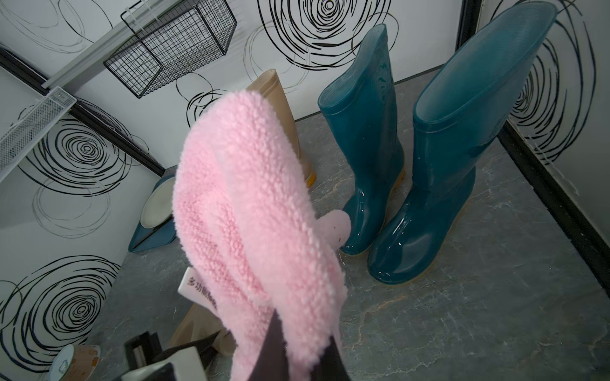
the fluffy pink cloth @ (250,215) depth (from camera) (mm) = 72
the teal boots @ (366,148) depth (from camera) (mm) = 333
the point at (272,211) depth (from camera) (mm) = 69
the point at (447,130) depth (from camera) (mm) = 211
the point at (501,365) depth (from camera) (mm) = 280
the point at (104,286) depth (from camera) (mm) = 732
